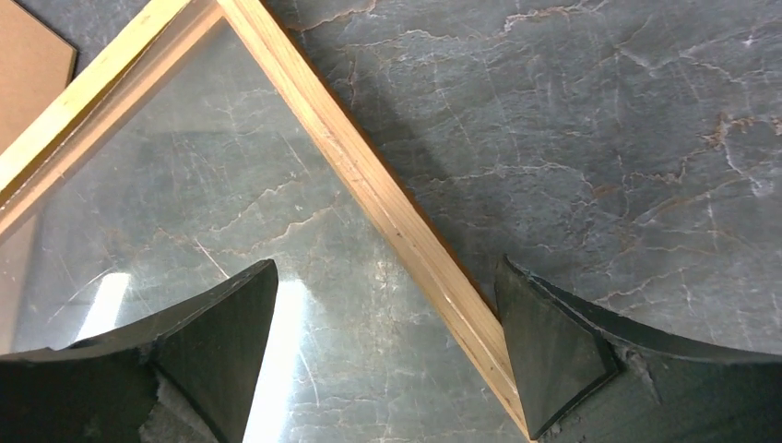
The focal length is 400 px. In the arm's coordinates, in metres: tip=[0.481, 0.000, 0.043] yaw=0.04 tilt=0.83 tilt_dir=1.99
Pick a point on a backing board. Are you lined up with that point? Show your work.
Backing board: pixel (28, 65)
Where the gripper would land if lowered vertically: (404, 256)
Gap right in the image ≈ -0.270 m
Gap up in the image ≈ 0.106 m
Image right, in the arm's axes = (cos(yaw), sin(yaw)) = (cos(0.04), sin(0.04)) = (0.999, 0.040)
Image up, in the arm's axes = (-sin(yaw), cos(yaw)) = (-0.040, 0.999)
Move = gap right · image right + gap up · image up = -0.270 · (0.999, 0.040) + 0.106 · (-0.040, 0.999) = (-0.274, 0.095) m
New position = tip + move = (0.481, 0.000) + (-0.274, 0.095) = (0.207, 0.095) m
Distance to move = √((-0.274)² + 0.095²) = 0.290 m
Lined up (within 0.02 m)? 0.290 ≥ 0.02, so no
